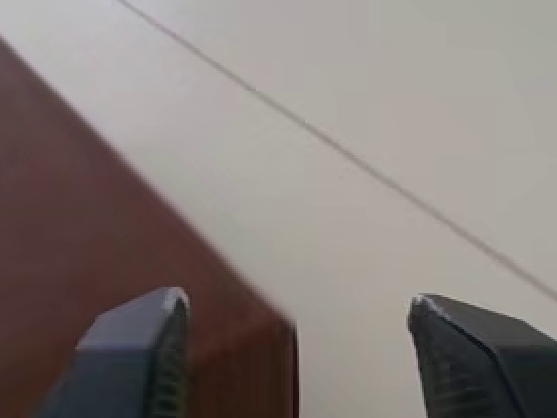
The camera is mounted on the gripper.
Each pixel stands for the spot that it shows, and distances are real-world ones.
How far are pixel <356, 148> and pixel <126, 182> from each other? Reply in plain English.

The 3D distance between pixel <356, 148> and pixel <126, 182> comes to 17.5 cm.

What distance separates pixel <305, 134> from the camera? Reply in plain English.

In camera coordinates, pixel <305, 134> has a depth of 33.5 cm.

Let me know whether pixel <126, 182> is farther from the camera than 30 cm. (yes/no)

No

pixel <336, 158> further than 70 cm from cam
(yes/no)

No

Compute the norm of the vector from pixel <305, 134> to pixel <362, 198>. Reply in plain English.

The vector from pixel <305, 134> to pixel <362, 198> has a length of 5.4 cm.

Tell me the distance from the viewpoint to pixel <362, 198>. Reply in plain English.

Along the camera's viewing axis, pixel <362, 198> is 29.3 cm out.

